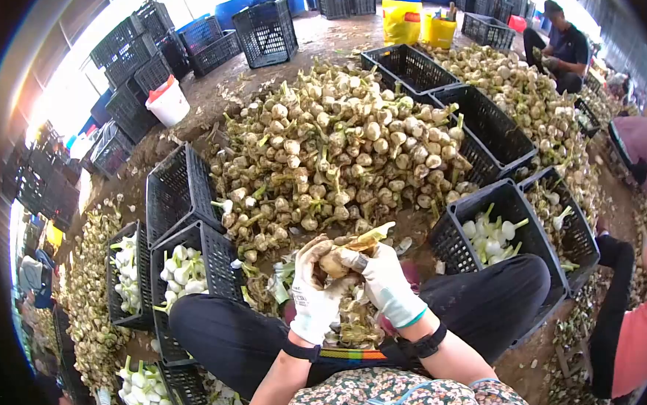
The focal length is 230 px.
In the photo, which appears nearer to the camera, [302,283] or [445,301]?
[302,283]

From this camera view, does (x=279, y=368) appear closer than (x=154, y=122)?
Yes

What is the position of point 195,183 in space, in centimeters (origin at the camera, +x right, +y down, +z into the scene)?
(-52.4, -8.3, 82.1)

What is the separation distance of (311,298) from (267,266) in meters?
0.543

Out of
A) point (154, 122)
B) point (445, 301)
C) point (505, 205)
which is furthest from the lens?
point (154, 122)

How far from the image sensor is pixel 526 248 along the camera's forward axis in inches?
19.51

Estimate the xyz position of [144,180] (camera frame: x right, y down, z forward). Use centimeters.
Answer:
(-121.1, -16.5, 117.0)

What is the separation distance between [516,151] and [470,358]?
0.910 meters

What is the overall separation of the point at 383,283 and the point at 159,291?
801 millimetres

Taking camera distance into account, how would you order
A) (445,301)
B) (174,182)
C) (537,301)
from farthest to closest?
(174,182) → (445,301) → (537,301)

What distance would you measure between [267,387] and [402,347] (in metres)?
0.225

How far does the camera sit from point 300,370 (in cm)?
28.4

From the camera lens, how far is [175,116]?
1.142 metres

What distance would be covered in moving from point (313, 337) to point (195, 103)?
152.0cm

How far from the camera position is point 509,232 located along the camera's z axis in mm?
552

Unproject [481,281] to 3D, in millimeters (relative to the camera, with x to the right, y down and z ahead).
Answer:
(290, 143, 325)

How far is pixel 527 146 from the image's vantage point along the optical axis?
64.6 cm

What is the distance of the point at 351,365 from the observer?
17.61 inches

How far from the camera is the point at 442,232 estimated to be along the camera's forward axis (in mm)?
612

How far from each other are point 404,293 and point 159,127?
5.641ft

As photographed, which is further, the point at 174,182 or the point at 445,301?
the point at 174,182

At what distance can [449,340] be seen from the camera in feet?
0.823

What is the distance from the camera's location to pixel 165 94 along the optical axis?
99.0 cm
